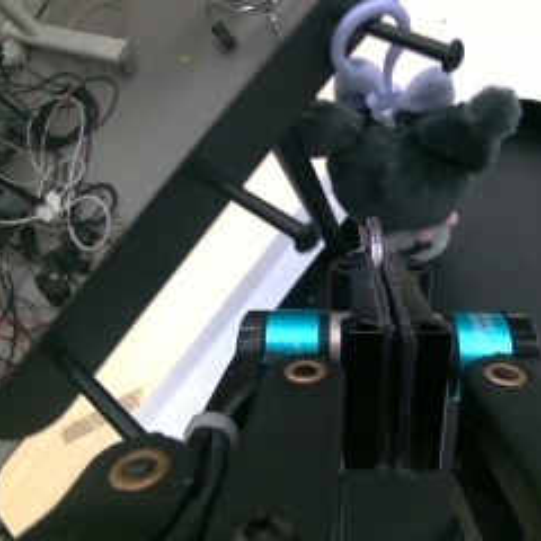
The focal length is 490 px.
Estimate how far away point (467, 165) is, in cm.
18.9
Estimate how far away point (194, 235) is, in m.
0.15
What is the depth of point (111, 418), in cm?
11.7
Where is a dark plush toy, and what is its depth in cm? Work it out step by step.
Location: (406, 149)
Opposite edges: (367, 220), (430, 70)
Span in the image = sqrt((430 - 367)**2 + (220 - 70)**2) = 163 px
True span ~ 6.4 cm
Distance from the camera = focal length * true span / span in the image = 490 * 6.4 / 163 = 19.2 cm
